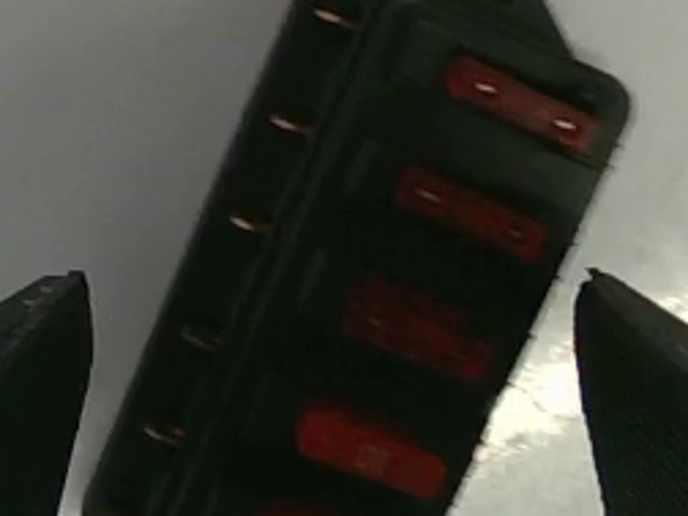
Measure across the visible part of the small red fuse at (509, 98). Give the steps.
Actual size ≈ 2.2 cm
Edges: (449, 71), (593, 137)
Size in the image = √((593 - 449)² + (137 - 71)²) = 158 px
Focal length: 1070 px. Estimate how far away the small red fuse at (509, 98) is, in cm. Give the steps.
Distance = focal length · actual size / size in the image = 1070 · 2.2 / 158 = 14.9 cm
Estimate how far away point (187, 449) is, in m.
0.146
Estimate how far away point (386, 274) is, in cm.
14.2
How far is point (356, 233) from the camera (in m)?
0.140
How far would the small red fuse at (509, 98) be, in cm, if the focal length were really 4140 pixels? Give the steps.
Distance = focal length · actual size / size in the image = 4140 · 2.2 / 158 = 57.6 cm
